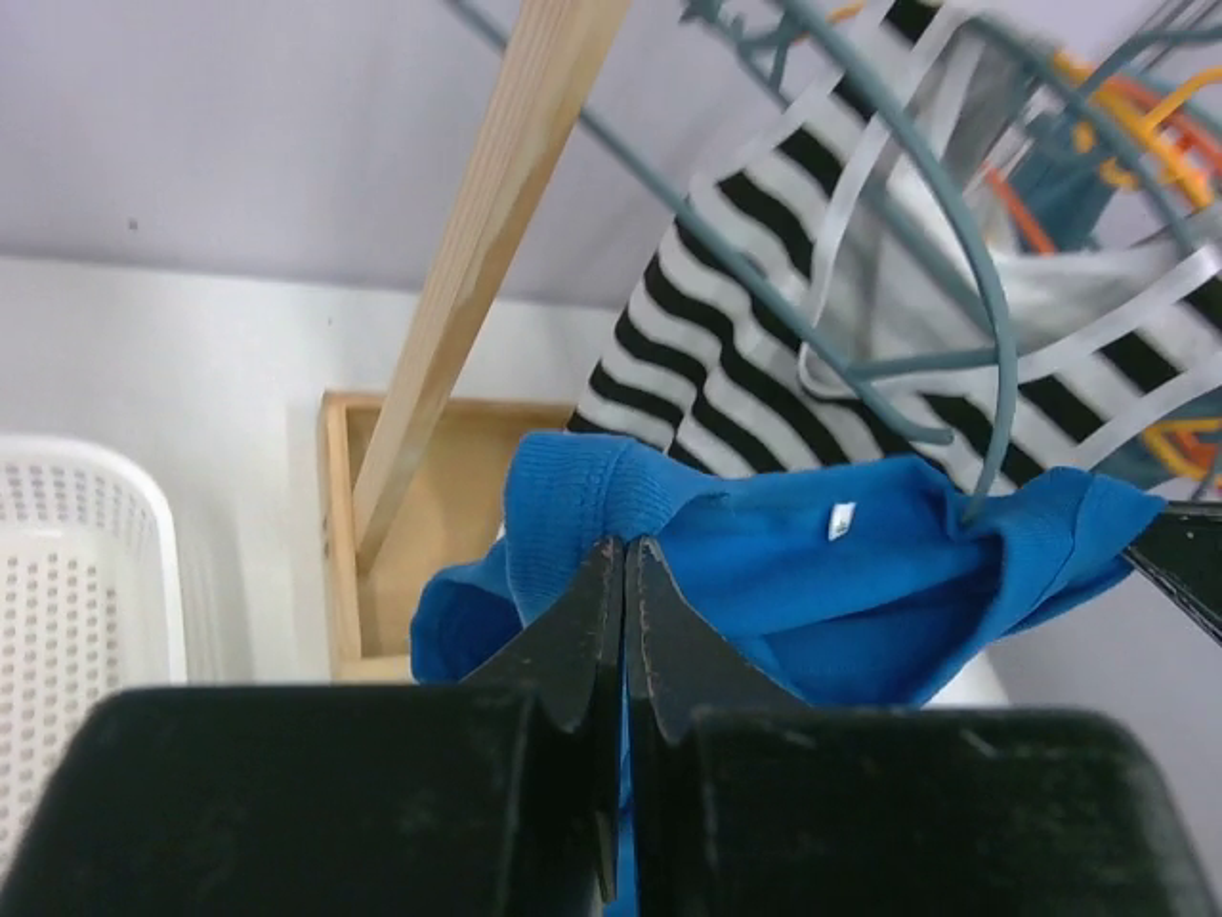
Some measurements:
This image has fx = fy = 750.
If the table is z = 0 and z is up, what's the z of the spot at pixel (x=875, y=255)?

38.0 cm.

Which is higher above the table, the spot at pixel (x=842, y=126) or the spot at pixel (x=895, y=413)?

The spot at pixel (x=842, y=126).

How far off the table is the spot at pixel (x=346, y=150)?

14.9 cm.

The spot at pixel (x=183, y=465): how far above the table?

0.0 cm.

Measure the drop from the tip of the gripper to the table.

45.3 cm.

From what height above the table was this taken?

57.4 cm.

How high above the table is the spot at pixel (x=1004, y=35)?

49.1 cm.

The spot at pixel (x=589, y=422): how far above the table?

18.0 cm.

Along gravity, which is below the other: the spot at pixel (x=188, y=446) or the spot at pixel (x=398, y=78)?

The spot at pixel (x=188, y=446).

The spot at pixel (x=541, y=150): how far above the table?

41.6 cm.

